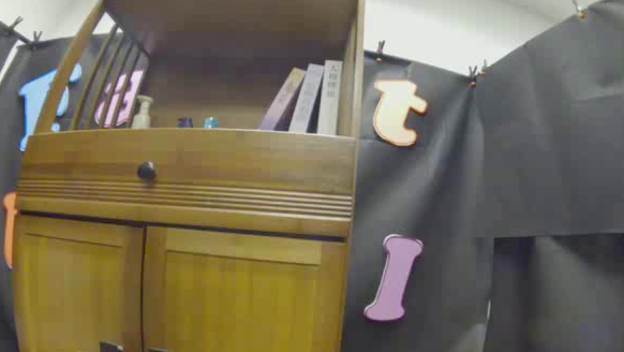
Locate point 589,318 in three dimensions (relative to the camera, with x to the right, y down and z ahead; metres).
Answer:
(0.630, 0.325, 0.516)

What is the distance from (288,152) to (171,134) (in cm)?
17.9

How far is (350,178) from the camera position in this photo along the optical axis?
1.523 feet

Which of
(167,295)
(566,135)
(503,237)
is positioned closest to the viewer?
(167,295)

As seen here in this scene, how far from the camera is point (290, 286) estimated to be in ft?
1.387

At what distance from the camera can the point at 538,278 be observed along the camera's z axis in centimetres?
72.4

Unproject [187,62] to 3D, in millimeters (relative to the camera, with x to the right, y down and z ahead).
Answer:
(-373, -402, 942)

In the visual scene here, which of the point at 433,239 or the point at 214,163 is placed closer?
the point at 214,163

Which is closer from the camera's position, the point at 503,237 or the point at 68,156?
the point at 68,156

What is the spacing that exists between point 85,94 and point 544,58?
1245mm

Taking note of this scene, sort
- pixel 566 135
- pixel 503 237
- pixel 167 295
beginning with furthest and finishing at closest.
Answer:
pixel 503 237 > pixel 566 135 > pixel 167 295

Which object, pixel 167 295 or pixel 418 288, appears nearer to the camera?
pixel 167 295

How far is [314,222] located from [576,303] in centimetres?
67.6

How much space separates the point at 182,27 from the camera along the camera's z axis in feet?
2.614

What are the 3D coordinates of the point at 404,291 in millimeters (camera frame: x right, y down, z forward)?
(304, 418, 1019)

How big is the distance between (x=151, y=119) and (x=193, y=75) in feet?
0.618

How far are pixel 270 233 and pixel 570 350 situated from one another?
75.3 centimetres

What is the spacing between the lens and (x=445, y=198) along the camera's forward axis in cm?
111.7

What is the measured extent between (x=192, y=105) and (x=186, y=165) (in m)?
0.519

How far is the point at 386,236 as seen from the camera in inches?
41.52

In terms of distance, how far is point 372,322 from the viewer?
3.231 feet

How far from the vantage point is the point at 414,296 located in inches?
40.08

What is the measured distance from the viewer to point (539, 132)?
84.4 cm
